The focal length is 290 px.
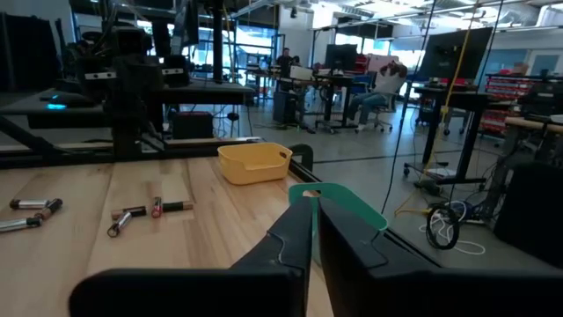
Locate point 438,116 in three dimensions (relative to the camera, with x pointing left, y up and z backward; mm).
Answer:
(-1608, 456, -2957)

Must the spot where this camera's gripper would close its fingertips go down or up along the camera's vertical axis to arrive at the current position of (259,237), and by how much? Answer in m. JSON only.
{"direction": "down", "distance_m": 0.095}

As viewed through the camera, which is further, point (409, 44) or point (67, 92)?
point (409, 44)

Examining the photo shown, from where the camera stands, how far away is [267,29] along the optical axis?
17.078ft

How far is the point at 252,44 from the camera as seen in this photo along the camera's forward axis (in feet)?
16.874

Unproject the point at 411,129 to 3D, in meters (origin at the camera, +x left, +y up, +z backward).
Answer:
(-2.233, 0.553, -4.999)

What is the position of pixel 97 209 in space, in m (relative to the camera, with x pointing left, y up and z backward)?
(0.305, -0.079, -0.463)

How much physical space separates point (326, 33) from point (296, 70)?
1480 mm

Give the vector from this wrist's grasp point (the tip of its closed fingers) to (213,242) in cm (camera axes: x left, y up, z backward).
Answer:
(11.1, -9.8, -29.5)

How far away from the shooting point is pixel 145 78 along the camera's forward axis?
0.497 meters

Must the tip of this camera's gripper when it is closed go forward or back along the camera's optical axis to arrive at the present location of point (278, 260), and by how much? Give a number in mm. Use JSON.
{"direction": "back", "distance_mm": 49}

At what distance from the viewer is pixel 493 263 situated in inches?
70.14

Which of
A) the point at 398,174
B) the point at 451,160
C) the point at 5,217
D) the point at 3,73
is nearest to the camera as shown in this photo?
the point at 5,217

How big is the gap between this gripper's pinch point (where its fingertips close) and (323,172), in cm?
308.1

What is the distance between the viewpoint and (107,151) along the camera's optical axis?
697 mm

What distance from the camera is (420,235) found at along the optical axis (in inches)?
80.44

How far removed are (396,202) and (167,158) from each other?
89.94 inches

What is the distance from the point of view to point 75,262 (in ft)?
1.125

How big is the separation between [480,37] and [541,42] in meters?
3.592

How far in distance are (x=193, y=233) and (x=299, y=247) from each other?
38.7 cm

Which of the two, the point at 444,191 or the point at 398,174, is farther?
the point at 398,174

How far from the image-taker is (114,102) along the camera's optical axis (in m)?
0.610

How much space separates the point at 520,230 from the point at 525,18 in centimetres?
456.8

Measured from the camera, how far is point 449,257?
71.31 inches

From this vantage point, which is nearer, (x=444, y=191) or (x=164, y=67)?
(x=164, y=67)

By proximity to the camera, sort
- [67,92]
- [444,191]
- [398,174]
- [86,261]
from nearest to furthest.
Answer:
[86,261] < [67,92] < [444,191] < [398,174]

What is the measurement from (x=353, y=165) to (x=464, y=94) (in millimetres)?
1397
